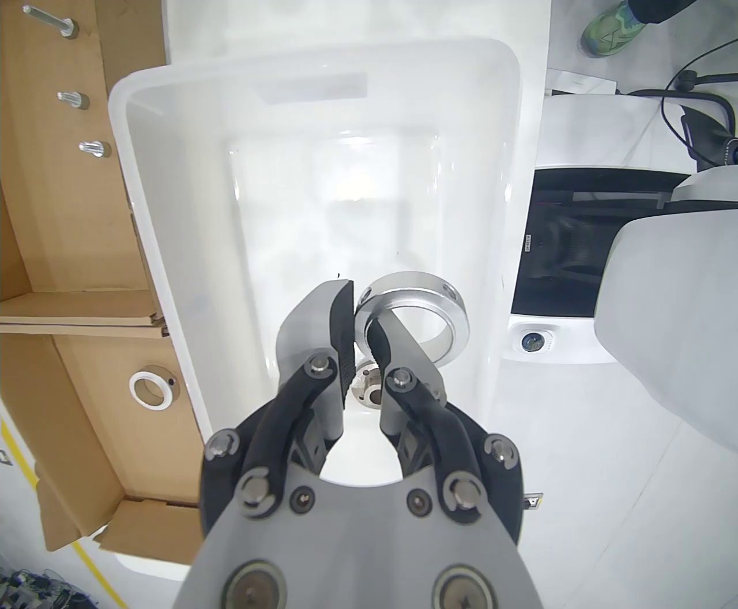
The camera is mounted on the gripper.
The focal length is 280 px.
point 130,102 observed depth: 125 millimeters
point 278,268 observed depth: 248 millimeters
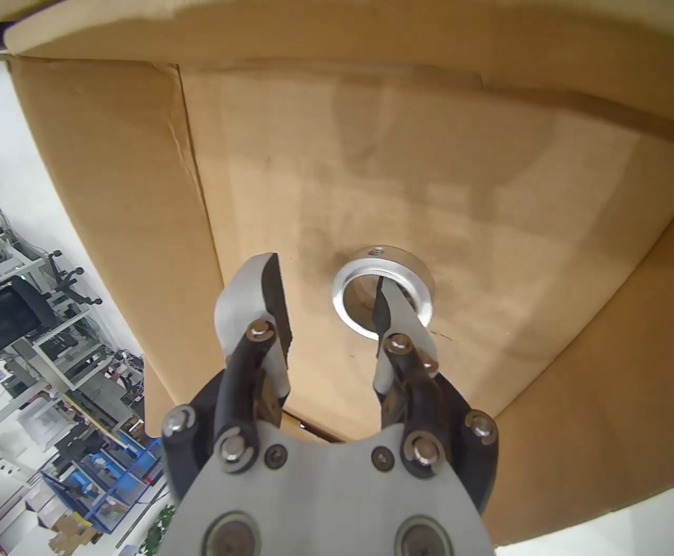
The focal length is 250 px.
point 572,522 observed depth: 72 millimeters
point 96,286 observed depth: 2301 millimeters
